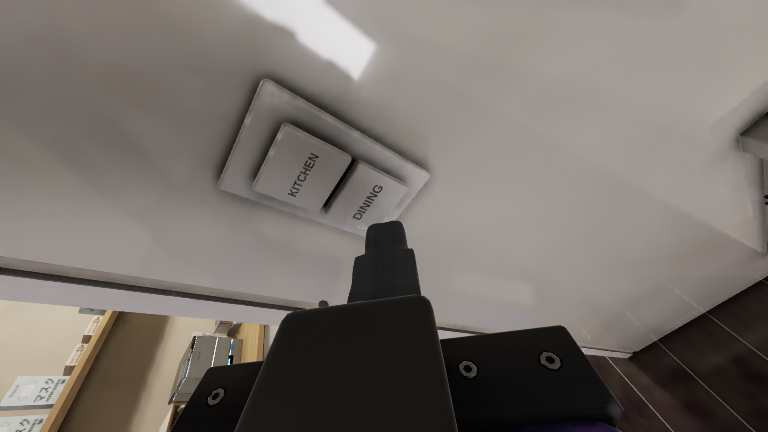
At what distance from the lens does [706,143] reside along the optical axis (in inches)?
10.99

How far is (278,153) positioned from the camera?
145 mm

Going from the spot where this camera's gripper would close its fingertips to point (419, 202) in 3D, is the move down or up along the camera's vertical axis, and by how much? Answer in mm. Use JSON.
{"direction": "up", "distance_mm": 26}

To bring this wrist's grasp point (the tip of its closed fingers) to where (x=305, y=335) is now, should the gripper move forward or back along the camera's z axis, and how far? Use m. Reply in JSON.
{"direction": "back", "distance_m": 0.107}

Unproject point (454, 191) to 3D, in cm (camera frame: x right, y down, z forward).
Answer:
(5.8, -2.0, 22.2)

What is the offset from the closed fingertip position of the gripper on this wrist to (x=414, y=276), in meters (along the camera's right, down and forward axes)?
(0.009, 0.008, -0.051)

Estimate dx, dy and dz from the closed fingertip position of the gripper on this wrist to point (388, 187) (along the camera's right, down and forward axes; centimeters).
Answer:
(0.0, -3.4, 2.2)

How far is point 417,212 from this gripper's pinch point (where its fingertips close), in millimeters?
74

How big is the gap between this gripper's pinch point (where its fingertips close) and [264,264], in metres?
0.11

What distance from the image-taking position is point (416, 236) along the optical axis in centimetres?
24.3

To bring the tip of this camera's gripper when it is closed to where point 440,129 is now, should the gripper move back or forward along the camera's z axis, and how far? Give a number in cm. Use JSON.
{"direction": "forward", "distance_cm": 2.6}

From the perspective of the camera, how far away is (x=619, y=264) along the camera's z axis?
408 millimetres

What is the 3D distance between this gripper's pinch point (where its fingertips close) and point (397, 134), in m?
0.07

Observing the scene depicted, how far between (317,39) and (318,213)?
0.334 ft

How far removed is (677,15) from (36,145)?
0.38 metres

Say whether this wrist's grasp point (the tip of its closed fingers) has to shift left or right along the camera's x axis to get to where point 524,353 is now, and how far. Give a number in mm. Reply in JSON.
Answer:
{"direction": "right", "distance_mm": 29}

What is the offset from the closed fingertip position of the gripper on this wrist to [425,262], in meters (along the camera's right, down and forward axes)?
(0.039, 0.031, 0.113)

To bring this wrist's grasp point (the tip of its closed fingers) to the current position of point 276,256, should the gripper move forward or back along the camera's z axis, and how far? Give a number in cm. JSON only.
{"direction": "forward", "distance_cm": 5.4}

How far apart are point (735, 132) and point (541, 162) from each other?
0.24 metres

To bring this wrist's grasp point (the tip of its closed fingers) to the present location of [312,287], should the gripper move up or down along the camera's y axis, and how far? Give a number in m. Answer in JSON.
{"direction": "down", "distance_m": 0.050}
